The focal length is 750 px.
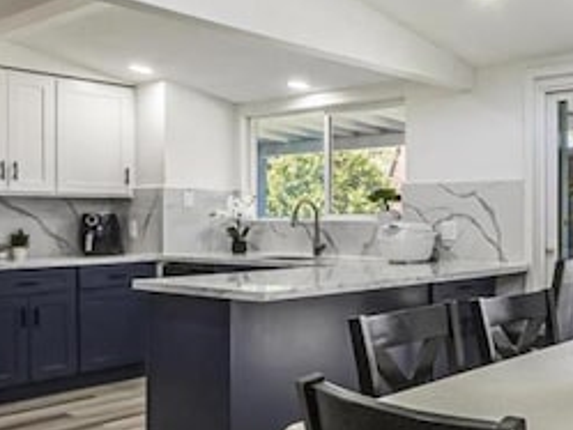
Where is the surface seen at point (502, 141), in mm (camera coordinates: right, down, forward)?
(1325, -453, 4418)

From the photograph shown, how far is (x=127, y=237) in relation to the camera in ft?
20.4

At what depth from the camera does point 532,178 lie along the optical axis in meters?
4.26

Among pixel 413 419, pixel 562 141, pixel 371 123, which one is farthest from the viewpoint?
pixel 371 123

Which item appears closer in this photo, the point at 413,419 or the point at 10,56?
the point at 413,419

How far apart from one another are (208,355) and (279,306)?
34 cm

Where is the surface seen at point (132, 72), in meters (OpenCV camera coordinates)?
(-1.09, -1.06, 5.86)

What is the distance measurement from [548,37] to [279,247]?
2.78 meters

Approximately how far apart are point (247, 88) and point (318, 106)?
0.59 metres

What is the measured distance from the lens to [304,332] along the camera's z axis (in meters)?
3.33

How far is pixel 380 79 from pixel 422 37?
0.82 m

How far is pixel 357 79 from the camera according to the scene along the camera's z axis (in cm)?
512

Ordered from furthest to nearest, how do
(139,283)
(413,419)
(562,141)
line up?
(562,141) → (139,283) → (413,419)

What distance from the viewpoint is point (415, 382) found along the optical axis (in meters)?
2.02

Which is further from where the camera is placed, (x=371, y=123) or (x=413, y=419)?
(x=371, y=123)

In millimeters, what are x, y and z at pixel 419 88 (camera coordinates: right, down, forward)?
(888, -837, 4858)

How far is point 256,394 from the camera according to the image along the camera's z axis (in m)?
3.14

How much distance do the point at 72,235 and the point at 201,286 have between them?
3.16 m

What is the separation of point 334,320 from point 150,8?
153 cm

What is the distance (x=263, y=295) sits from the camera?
292 centimetres

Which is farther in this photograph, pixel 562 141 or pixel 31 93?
pixel 31 93

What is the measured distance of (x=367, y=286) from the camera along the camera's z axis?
131 inches

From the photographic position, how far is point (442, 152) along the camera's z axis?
4.75 meters
